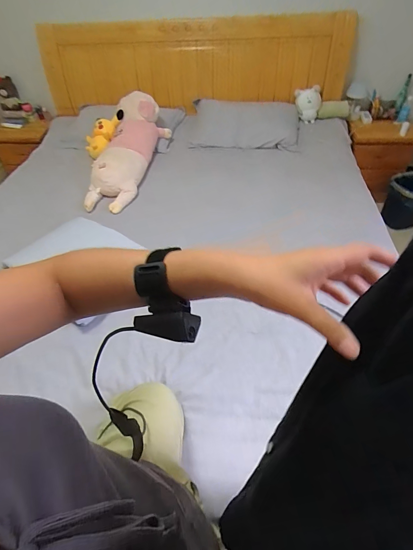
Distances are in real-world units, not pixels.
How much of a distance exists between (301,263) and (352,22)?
88.40 inches

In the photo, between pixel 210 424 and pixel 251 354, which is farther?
pixel 251 354

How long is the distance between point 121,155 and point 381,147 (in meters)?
1.574

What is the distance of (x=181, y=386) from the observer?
2.948 feet

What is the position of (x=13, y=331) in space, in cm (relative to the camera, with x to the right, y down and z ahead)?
(-19.4, 5.6, 31.2)

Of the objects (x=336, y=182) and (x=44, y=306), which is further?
(x=336, y=182)

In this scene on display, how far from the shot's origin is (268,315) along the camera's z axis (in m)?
1.026

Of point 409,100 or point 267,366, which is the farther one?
point 409,100

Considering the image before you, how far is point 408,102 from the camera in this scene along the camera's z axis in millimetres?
2007

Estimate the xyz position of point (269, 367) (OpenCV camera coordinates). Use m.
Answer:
(0.188, 0.274, 0.922)

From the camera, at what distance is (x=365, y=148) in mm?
1952

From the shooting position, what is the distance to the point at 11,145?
210.1 cm

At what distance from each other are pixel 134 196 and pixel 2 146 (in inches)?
51.42

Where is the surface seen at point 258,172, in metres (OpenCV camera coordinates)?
(0.315, -0.619, 1.863)

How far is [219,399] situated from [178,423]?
16.5cm

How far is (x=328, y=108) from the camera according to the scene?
6.337ft

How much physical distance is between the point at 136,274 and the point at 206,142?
1.743 meters

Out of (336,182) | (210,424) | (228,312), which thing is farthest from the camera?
(336,182)

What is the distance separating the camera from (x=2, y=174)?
2163 mm

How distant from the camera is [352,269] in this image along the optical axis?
0.274 metres

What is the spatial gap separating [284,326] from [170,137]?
1373mm

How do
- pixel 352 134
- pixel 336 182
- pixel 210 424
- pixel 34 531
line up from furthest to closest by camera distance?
pixel 352 134
pixel 336 182
pixel 210 424
pixel 34 531

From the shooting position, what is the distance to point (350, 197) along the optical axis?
1.653 metres
